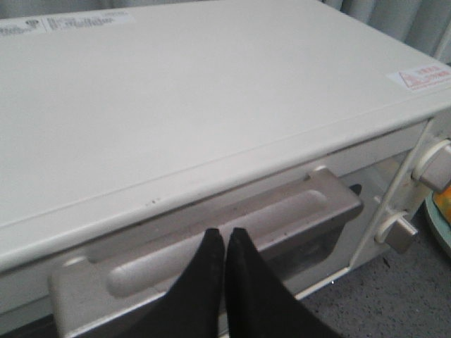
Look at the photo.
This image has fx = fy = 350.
The approach depth from the fingertips to the pale mint-green round plate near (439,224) is about 233 millimetres.
